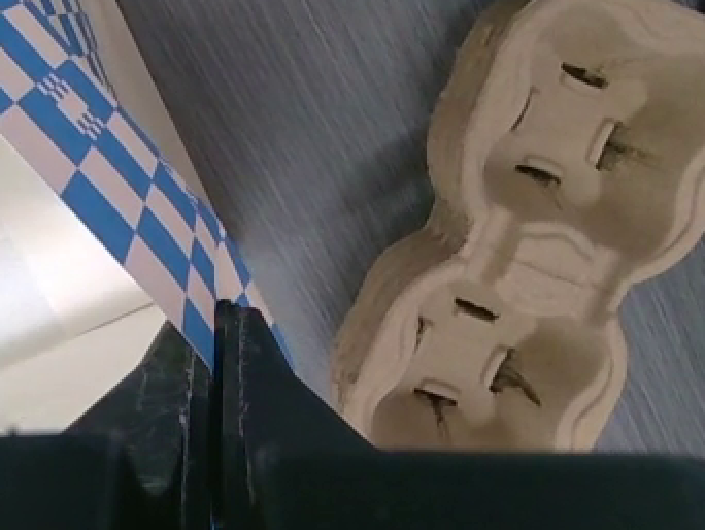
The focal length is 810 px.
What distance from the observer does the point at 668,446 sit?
466 mm

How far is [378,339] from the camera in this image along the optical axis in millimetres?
319

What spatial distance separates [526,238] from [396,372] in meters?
0.072

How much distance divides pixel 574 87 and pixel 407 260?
0.329 ft

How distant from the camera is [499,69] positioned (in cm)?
29.6

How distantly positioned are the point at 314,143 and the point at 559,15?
0.125m

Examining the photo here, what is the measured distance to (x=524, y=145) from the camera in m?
0.351

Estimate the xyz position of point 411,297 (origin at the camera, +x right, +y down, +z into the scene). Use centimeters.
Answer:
(2.1, 1.2, 31.5)

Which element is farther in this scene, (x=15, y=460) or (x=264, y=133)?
(x=264, y=133)

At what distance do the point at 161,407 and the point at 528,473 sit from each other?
2.47 inches

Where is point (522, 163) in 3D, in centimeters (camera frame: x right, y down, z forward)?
(7.1, -4.3, 35.4)

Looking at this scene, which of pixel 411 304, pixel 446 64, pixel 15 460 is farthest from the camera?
pixel 446 64

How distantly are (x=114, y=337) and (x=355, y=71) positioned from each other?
16.9 centimetres

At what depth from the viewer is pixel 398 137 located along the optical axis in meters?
0.384

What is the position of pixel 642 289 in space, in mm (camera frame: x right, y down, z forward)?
(145, 12, 434)

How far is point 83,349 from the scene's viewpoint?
377 mm

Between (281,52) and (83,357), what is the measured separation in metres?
0.172

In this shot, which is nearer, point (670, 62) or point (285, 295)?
point (670, 62)

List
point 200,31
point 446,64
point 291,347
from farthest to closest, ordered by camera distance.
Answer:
1. point 291,347
2. point 446,64
3. point 200,31

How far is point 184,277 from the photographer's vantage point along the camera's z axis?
0.127m

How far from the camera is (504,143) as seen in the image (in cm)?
34.7

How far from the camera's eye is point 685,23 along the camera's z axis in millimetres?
305

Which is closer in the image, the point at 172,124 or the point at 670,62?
the point at 670,62
